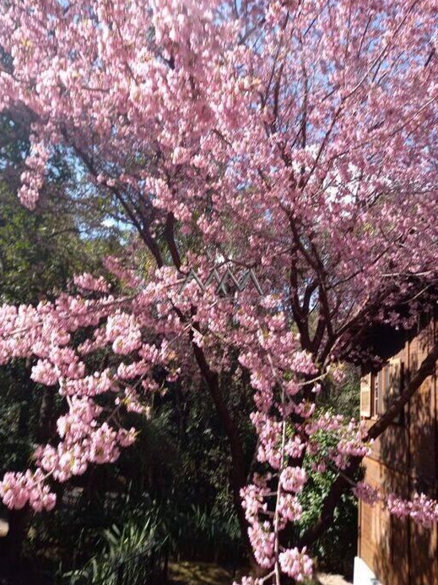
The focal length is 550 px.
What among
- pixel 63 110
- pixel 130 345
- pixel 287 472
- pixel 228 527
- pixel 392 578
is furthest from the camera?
pixel 228 527

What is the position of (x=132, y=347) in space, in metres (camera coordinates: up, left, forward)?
(-0.44, 0.69, 4.42)

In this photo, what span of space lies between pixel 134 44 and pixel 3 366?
19.9 feet

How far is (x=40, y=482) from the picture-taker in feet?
10.2

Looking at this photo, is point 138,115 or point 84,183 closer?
point 138,115

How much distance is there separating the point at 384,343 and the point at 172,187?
443 centimetres

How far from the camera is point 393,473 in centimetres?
785

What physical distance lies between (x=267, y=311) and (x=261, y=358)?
1150 millimetres

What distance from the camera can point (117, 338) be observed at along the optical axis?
423 cm

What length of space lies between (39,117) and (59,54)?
259 centimetres

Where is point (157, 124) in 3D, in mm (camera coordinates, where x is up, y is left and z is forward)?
(1921, 706, 6329)

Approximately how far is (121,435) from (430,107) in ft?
15.2

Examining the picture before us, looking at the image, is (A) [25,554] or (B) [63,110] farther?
(A) [25,554]

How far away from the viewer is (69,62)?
5550 millimetres

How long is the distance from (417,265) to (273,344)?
2.05m

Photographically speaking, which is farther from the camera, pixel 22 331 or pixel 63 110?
pixel 63 110

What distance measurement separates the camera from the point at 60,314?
480cm

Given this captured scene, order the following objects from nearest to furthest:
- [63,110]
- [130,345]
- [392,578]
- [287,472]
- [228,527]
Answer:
[287,472]
[130,345]
[63,110]
[392,578]
[228,527]

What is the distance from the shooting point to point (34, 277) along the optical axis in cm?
912

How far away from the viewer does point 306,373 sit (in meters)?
5.20

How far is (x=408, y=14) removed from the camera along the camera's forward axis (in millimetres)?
5873

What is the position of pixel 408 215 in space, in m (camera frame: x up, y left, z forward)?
(0.88, -2.15, 6.27)

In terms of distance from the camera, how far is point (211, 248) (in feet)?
27.2
